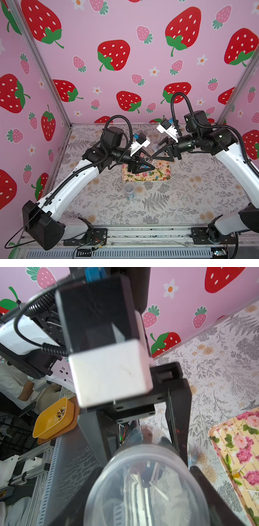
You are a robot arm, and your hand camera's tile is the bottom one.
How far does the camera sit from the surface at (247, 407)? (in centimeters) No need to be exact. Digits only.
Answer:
39
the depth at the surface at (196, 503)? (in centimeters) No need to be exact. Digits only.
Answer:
6
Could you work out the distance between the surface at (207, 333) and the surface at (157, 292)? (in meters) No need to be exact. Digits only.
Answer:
0.27
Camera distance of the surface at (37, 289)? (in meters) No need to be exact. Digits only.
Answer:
0.55
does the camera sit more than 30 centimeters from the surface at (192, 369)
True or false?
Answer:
true
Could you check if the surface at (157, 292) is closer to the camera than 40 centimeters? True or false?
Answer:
false
